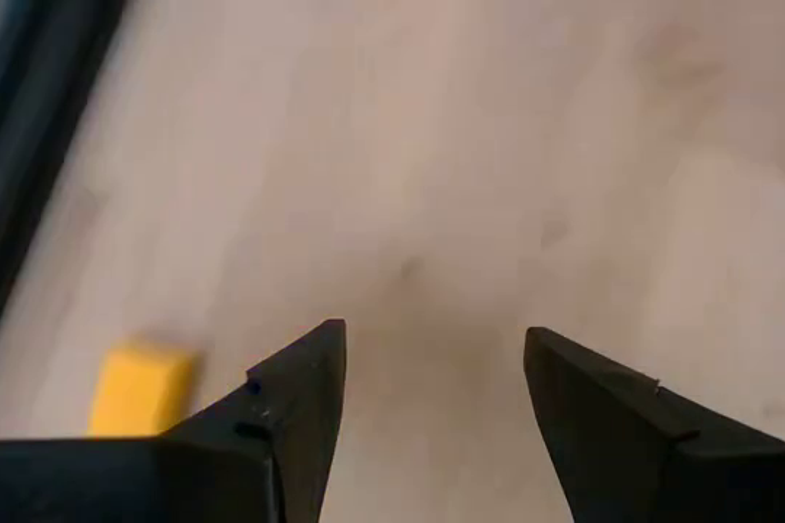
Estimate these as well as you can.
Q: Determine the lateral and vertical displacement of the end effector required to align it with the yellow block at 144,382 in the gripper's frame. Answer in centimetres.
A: The sideways and vertical offset from the gripper's axis to the yellow block at 144,382 is 9.4 centimetres to the left and 3.1 centimetres down.
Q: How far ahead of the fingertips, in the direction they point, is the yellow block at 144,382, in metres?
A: Along where the gripper points, the separation between its tips and the yellow block at 144,382 is 0.031 metres.
